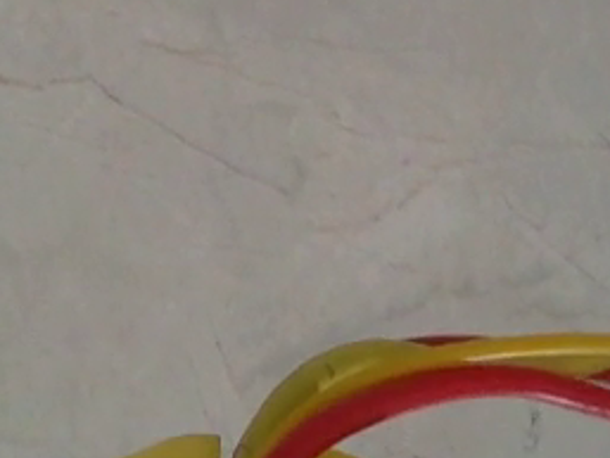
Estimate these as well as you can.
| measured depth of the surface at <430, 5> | 267 mm |
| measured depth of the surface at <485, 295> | 276 mm |
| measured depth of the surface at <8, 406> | 213 mm |
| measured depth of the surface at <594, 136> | 295 mm |
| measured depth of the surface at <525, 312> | 282 mm |
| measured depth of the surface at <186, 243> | 233 mm |
